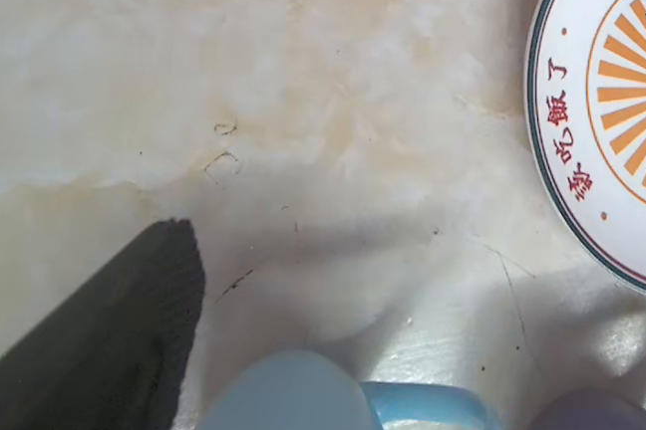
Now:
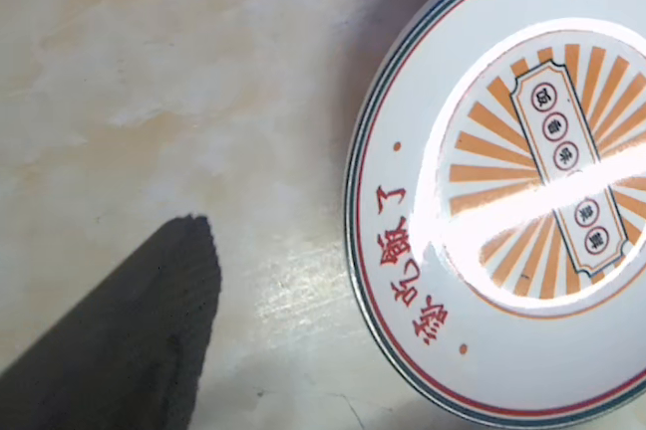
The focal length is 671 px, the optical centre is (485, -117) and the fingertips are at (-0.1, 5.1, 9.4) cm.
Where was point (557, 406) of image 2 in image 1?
out of view
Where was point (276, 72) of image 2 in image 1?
out of view
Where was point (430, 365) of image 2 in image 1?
[581, 217]
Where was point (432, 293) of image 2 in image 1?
[581, 161]
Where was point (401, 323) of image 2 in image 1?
[560, 176]
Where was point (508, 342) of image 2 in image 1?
[639, 222]
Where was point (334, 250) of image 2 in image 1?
[506, 118]
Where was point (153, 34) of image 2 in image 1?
out of view
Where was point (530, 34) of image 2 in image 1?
out of view
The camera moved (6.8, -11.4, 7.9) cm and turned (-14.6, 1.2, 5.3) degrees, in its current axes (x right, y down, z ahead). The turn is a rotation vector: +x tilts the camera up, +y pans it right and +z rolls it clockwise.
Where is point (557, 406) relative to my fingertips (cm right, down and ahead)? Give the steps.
Match in image 1: out of view, so can't triangulate
Estimated depth ≈ 27.4 cm
Right of the camera ≈ 2.9 cm
Down from the camera ≈ 20.1 cm
Offset = (right, down, depth) - fingertips = (2.9, 20.1, 27.4) - (-0.1, 5.1, 9.4) = (3.0, 15.0, 18.0) cm
Between the fingers? no
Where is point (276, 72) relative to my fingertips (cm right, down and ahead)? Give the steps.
Match in image 1: out of view, so can't triangulate
Estimated depth ≈ 25.8 cm
Right of the camera ≈ -8.1 cm
Down from the camera ≈ 6.8 cm
Offset = (right, down, depth) - fingertips = (-8.1, 6.8, 25.8) - (-0.1, 5.1, 9.4) = (-8.0, 1.7, 16.4) cm
Between the fingers? no
